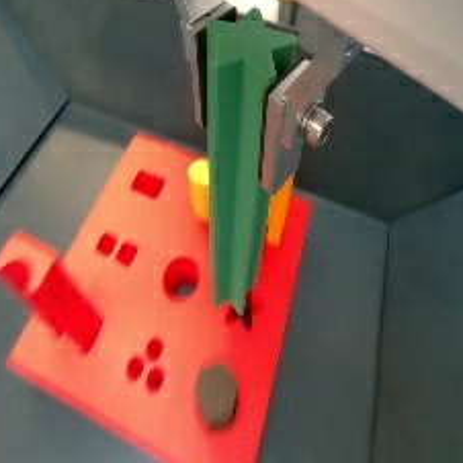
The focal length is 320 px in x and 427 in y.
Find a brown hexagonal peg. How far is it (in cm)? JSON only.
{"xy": [216, 388], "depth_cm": 23.2}
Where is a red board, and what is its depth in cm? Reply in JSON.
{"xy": [142, 238], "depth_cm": 34.3}
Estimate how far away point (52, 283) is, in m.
0.223
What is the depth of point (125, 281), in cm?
32.1
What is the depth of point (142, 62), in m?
0.428
